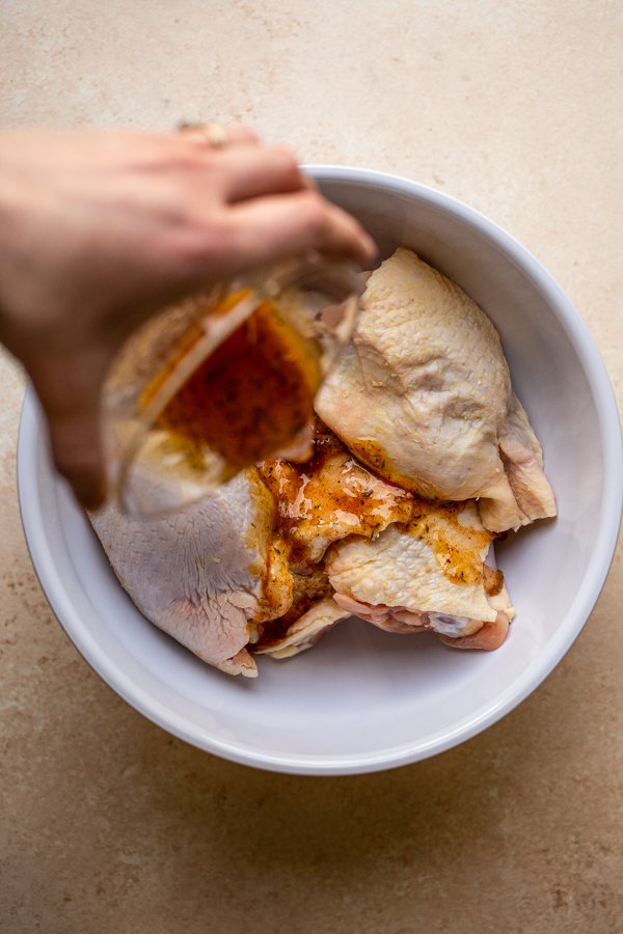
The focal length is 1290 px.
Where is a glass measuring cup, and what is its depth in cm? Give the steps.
Pixel: (224, 381)
Edges: (110, 487), (349, 265)
Apparent span = √((349 − 110)² + (487 − 265)²) = 326 px
True span ≈ 9.5 cm
Distance from the camera = focal length × true span / apparent span = 1290 × 9.5 / 326 = 37.6 cm
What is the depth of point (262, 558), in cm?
50.6
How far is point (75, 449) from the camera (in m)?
0.353
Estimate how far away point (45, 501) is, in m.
0.488
